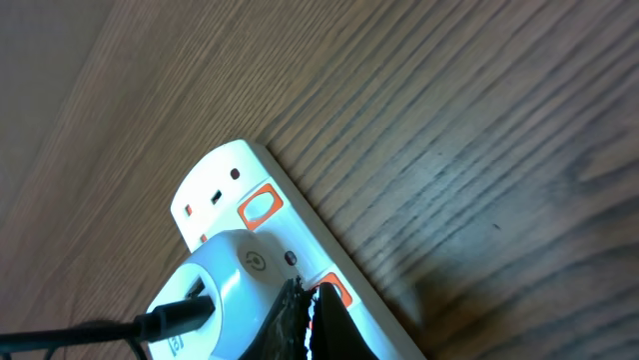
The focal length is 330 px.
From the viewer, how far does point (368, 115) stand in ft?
0.531

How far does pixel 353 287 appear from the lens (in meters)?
0.135

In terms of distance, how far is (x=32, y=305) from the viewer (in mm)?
336

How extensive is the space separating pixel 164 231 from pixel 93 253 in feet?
0.339

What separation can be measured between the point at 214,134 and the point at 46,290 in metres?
0.270

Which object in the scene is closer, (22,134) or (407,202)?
(407,202)

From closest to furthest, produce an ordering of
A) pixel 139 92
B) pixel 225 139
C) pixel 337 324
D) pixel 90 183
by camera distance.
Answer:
pixel 337 324 < pixel 225 139 < pixel 139 92 < pixel 90 183

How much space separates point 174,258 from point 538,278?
211mm

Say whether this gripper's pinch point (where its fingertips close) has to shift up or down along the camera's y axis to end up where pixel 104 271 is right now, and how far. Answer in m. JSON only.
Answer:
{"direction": "down", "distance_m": 0.043}

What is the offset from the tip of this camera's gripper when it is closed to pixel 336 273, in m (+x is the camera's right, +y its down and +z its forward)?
(0.009, 0.005, 0.042)

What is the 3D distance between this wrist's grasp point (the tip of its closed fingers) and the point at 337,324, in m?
0.029

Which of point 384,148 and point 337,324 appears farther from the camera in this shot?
point 384,148

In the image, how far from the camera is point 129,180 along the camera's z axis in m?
0.266

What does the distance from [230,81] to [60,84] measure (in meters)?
0.279

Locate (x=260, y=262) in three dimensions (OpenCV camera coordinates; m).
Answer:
(-0.022, 0.033, 0.129)

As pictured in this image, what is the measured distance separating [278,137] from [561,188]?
135 millimetres

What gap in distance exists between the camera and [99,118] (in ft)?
1.006

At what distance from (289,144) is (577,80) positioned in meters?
0.130

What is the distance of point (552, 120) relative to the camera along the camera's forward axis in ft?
0.394

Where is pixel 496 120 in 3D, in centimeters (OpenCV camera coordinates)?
(7.3, -2.3, 13.0)

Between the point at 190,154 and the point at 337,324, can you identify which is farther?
the point at 190,154

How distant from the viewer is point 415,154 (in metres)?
0.146

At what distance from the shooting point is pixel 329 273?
0.452 feet

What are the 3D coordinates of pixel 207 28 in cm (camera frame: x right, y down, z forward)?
(-8.0, -10.9, 23.5)

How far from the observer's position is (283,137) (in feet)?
0.612

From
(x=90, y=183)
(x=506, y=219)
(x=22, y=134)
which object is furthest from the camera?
(x=22, y=134)

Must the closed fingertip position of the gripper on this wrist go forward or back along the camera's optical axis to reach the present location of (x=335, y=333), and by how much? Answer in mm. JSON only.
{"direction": "back", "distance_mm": 32}
